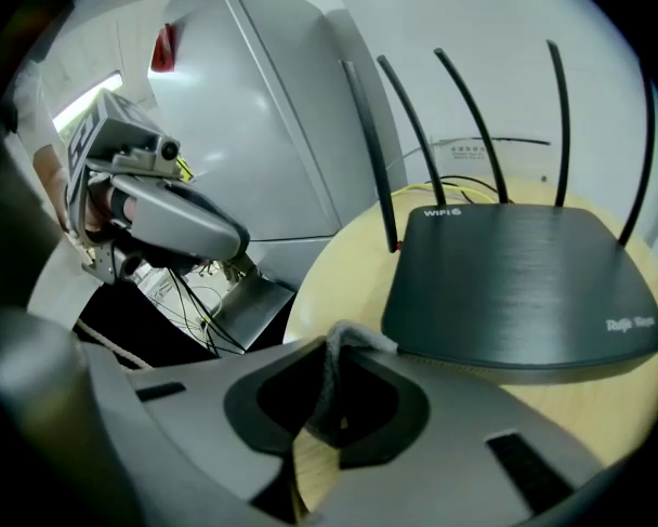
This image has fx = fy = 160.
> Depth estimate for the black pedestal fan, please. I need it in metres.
I can't see the black pedestal fan here.
